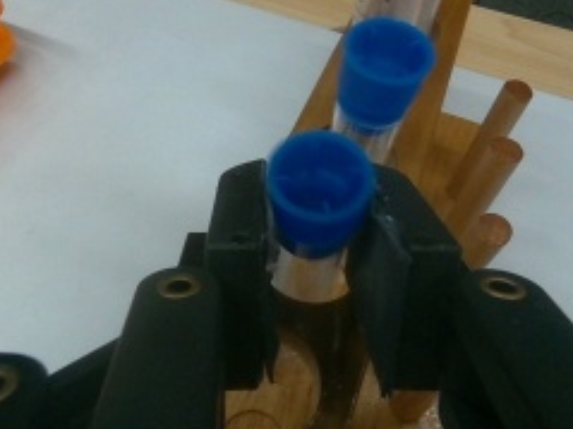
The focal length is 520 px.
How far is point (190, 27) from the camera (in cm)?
30.0
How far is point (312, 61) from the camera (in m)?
0.284
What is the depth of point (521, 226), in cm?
22.0
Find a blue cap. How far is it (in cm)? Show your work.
Position in the image: (320, 176)
Endpoints: (320, 133), (320, 257)
Apparent size = 257 − 133 = 124 px
Actual size ≈ 2.1 cm
Depth = focal length × actual size / apparent size = 520 × 2.1 / 124 = 8.8 cm
